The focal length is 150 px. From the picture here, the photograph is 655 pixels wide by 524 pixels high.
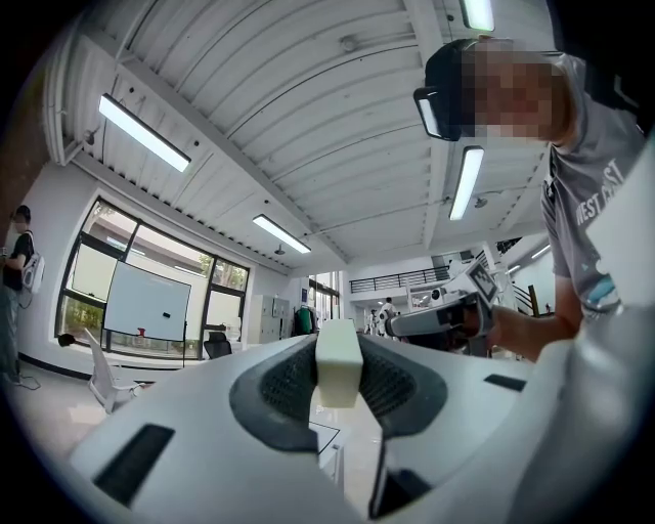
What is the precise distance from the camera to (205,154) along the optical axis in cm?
126.0

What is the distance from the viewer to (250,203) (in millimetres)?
2094

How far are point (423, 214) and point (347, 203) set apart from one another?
4.350ft

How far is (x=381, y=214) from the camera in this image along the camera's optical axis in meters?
2.339

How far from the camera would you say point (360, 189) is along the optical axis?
1.936 meters

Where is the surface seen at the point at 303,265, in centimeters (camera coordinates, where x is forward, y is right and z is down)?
(453.9, -83.3, 4.5)

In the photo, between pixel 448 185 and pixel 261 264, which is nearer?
pixel 448 185

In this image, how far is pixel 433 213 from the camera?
2.107 meters

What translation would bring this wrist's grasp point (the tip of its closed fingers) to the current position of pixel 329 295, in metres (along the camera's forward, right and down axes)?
(5.165, -0.102, 1.018)

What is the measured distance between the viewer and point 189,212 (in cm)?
211.2

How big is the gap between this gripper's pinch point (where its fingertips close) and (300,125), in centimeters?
173.2

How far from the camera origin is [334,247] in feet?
10.810

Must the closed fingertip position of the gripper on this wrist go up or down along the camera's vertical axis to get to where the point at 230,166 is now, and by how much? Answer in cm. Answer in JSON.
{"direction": "up", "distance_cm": 106.7}

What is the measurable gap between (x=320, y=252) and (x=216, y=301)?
2618 millimetres

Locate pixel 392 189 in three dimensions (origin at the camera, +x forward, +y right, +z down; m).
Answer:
(1.904, 0.814, -0.999)

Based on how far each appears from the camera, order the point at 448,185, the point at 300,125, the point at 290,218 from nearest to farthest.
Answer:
1. the point at 300,125
2. the point at 448,185
3. the point at 290,218

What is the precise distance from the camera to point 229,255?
3.120m

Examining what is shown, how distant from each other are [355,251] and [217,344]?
3.298m

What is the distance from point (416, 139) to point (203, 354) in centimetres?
476.2

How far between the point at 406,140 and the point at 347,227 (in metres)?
1.709

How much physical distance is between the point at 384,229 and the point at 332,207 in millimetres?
1156

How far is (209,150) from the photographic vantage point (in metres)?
1.240

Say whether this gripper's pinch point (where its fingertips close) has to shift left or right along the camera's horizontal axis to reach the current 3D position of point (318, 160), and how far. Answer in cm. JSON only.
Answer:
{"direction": "left", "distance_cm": 15.1}

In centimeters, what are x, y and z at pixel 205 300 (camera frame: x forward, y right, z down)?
(265.7, -260.4, 74.9)

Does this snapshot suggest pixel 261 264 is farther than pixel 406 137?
Yes

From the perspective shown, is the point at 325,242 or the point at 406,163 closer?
the point at 406,163

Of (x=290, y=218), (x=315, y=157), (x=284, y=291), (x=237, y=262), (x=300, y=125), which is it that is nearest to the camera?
(x=300, y=125)
